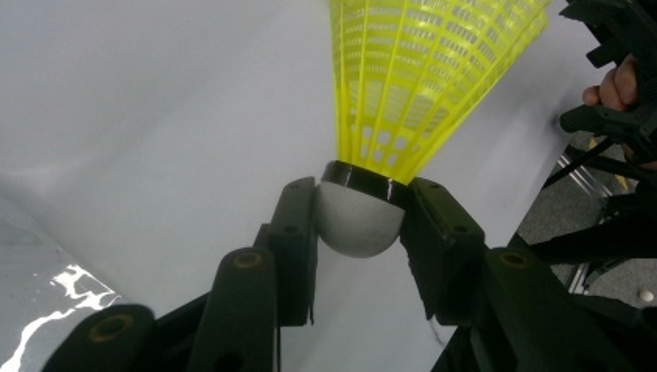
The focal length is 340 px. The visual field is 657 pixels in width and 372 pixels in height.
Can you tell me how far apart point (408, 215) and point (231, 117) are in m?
0.210

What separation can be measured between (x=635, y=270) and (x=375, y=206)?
1783 mm

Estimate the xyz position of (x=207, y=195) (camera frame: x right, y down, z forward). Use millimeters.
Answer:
(-90, 7, 253)

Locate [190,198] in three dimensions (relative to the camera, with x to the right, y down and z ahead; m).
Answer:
(-0.101, 0.009, 0.248)

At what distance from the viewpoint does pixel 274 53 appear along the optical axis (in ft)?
0.950

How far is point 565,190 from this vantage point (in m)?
1.319

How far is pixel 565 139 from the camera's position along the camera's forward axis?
38.4cm

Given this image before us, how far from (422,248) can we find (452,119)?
0.034m

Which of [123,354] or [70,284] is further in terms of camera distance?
[70,284]

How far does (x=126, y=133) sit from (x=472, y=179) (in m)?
0.303

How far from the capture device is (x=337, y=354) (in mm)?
260

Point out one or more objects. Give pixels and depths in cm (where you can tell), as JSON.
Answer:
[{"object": "mesh skirt", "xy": [427, 75]}, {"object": "cork", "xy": [357, 226], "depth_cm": 9.0}]

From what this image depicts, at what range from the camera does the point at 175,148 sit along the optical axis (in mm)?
251

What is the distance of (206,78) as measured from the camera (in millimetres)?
268

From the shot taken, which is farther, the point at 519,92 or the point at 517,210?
the point at 519,92

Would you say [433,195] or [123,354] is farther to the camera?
[433,195]

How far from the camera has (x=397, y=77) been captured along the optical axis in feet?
0.268

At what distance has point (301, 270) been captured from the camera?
0.074 metres
